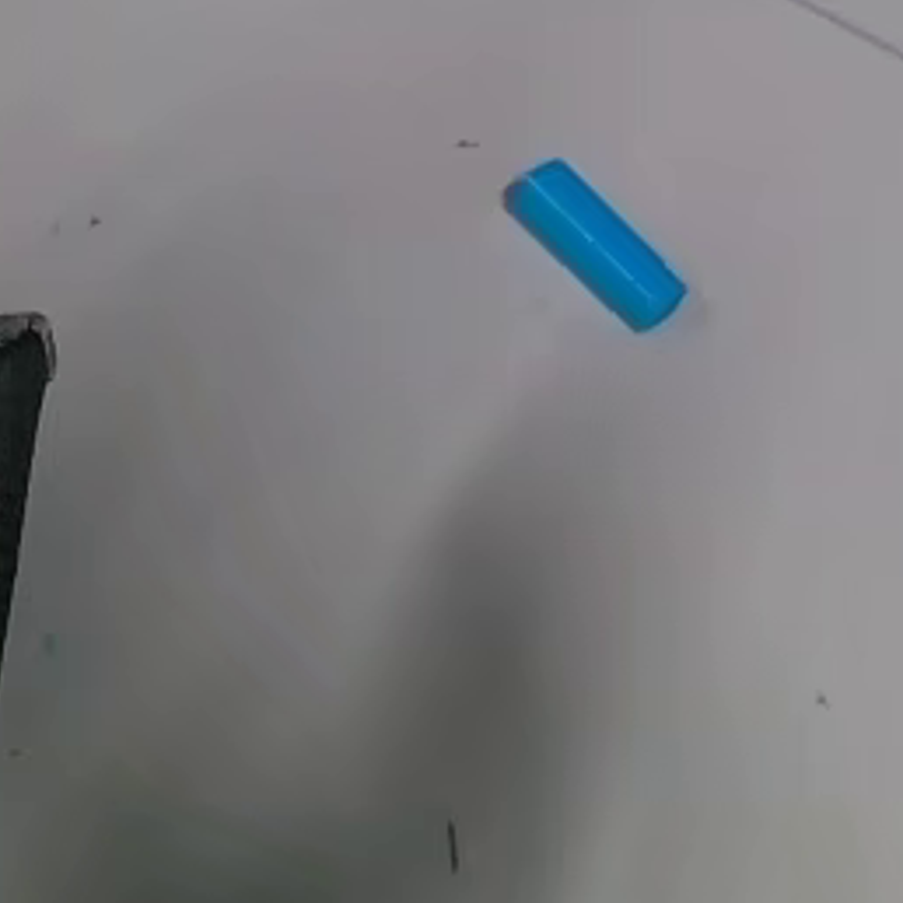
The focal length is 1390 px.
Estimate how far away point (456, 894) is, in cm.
15.9
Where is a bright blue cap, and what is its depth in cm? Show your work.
Location: (554, 201)
Opposite edges: (525, 175), (666, 316)
Size in the image = √((666 - 525)² + (316 - 175)²) = 199 px
Real size ≈ 3.4 cm
Distance from the camera = focal length × real size / size in the image = 1390 × 3.4 / 199 = 23.7 cm
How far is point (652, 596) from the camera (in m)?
0.191
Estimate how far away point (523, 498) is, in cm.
19.9
